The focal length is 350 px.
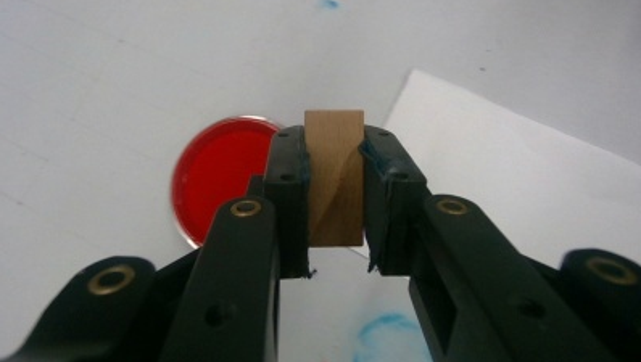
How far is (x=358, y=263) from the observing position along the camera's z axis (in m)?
0.18

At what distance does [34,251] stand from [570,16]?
341 millimetres

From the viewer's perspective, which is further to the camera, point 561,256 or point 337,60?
point 337,60

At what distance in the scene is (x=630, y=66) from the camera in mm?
192

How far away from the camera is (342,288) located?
0.18 m

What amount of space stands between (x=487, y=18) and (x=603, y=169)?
10.4 cm

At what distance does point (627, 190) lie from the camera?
7.09 inches

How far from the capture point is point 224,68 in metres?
0.21

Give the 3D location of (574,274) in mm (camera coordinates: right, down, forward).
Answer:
(42, 16, 59)

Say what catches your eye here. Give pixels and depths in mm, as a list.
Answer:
- red ink dish (221, 177): 188 mm
- small wooden block (337, 177): 92 mm

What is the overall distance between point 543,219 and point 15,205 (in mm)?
304

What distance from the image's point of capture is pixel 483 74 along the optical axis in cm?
19.8

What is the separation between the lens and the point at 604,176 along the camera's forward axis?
18.2cm

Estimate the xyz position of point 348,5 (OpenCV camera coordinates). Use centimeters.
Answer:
(1.7, -10.8, 21.4)

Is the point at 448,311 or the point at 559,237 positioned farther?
the point at 559,237

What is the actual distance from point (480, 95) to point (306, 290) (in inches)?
5.65

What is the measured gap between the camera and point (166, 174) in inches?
8.05

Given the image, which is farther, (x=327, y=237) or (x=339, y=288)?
(x=339, y=288)
